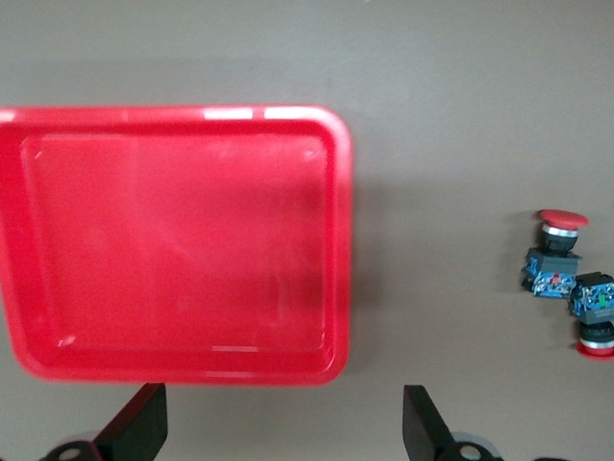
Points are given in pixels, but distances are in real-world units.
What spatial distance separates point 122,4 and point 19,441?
47.9cm

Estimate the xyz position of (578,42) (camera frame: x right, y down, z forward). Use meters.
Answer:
(0.234, -0.162, 0.345)

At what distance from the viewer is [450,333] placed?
406 mm

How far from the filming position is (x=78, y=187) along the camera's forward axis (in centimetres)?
38.8

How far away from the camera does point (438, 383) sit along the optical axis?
0.419 m

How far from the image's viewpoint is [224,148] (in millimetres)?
375

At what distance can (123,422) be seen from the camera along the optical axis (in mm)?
119

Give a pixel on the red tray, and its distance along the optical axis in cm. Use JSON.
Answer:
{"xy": [164, 124], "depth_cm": 34.8}

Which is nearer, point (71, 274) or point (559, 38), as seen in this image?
point (559, 38)

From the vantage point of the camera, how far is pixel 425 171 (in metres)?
0.373

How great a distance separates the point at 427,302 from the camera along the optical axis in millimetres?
400

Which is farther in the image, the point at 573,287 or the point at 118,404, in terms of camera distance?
the point at 118,404

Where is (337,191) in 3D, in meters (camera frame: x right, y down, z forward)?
(0.027, -0.034, 0.352)

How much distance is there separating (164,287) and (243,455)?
21.3 cm

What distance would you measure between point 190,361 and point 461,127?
34.7cm

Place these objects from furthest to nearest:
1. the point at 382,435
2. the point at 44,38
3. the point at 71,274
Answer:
the point at 382,435 → the point at 71,274 → the point at 44,38

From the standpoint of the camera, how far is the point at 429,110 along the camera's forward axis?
362mm

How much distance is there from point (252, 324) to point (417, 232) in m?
0.190
